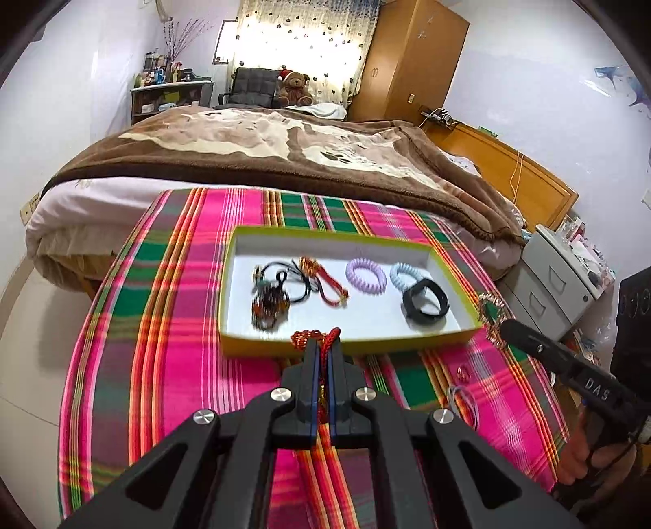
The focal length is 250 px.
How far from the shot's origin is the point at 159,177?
17.38 inches

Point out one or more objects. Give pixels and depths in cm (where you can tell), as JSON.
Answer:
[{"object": "red cord bracelet", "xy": [326, 346]}, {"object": "plaid cloth", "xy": [171, 366], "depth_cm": 16.8}, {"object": "brown blanket", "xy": [252, 163], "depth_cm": 51.1}, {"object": "yellow tray", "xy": [366, 346], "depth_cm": 20.8}]

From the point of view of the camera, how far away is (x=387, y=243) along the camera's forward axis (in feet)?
1.079

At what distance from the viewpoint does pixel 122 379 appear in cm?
14.2

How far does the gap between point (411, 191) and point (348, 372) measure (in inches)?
25.14

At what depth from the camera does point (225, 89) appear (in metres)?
1.793

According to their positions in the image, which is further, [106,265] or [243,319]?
[106,265]

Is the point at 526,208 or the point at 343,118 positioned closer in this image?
the point at 526,208

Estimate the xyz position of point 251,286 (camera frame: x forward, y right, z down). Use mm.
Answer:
(251, -73, 6)

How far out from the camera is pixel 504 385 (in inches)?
8.97

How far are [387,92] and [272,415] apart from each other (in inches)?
87.23

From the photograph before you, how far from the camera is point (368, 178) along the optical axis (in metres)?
0.709

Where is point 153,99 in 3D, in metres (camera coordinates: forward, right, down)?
(1.449, -1.560, -1.678)

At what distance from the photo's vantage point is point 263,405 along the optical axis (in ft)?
0.240

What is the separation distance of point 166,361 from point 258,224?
0.736 feet

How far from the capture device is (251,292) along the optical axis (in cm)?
24.5

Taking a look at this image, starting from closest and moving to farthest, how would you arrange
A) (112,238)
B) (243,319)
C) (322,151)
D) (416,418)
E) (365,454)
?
(416,418) → (365,454) → (243,319) → (112,238) → (322,151)

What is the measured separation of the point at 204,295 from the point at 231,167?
1.238 feet
